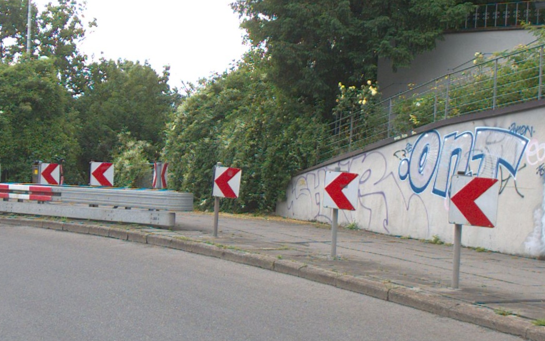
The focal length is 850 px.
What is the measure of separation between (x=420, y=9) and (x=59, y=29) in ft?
102

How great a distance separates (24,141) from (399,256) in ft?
75.8

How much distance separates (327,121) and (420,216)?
214 inches

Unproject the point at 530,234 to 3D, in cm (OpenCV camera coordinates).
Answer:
(395, 94, 1341)

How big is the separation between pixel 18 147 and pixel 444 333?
27.5m

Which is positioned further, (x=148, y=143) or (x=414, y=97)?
(x=148, y=143)

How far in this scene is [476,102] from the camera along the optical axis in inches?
618

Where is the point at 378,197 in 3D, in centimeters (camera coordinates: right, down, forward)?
(213, 52, 1732)

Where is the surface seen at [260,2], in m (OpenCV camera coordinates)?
(-0.30, -3.94, 20.95)

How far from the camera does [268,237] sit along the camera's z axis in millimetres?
15050

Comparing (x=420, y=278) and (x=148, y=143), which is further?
(x=148, y=143)

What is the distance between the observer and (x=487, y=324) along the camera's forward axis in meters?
8.78

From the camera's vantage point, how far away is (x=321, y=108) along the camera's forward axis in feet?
76.0

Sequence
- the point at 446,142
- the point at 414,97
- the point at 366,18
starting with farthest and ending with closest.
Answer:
1. the point at 366,18
2. the point at 414,97
3. the point at 446,142

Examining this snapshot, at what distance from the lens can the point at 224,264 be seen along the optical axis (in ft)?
40.5

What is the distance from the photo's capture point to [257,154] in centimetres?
2073

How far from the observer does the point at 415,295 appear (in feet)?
30.0

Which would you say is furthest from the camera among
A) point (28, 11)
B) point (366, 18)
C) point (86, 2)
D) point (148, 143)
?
point (86, 2)

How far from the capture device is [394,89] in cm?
2072

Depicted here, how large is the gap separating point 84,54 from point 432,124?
115ft

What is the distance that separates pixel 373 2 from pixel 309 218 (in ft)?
16.1

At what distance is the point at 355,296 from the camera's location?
9722 millimetres

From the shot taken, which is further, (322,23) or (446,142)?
(322,23)
